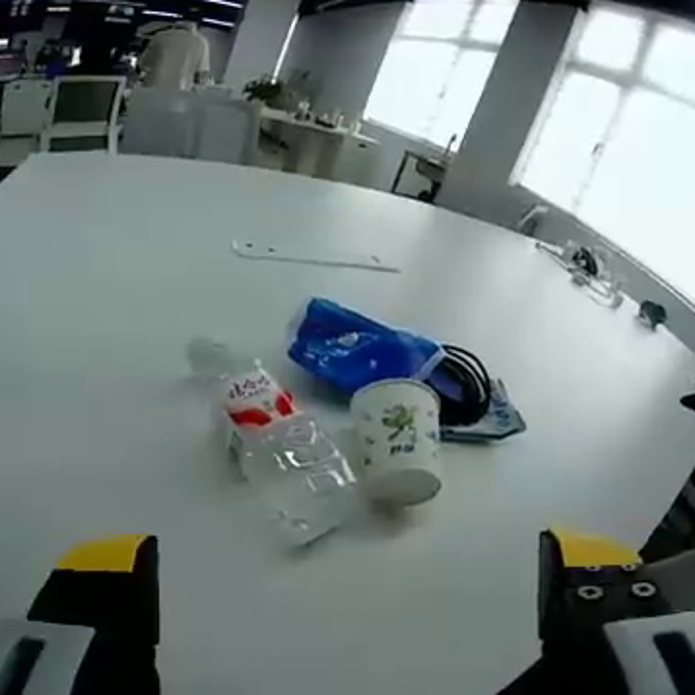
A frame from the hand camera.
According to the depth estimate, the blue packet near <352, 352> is 14.6 in from the camera.
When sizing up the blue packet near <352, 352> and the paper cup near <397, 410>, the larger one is the blue packet.
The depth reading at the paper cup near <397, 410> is 11.8 in.
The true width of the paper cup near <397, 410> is 2.3 in.
